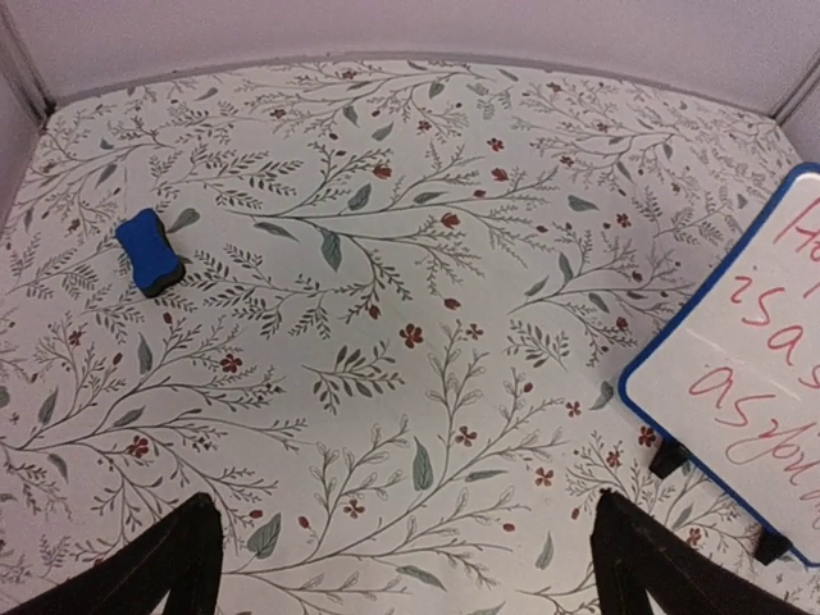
The approach depth from the fingertips to the blue eraser seen at (x=150, y=251) is about 0.216 m.
The side offset from the fingertips to the blue eraser seen at (x=150, y=251) works out to 0.194 m to the left.
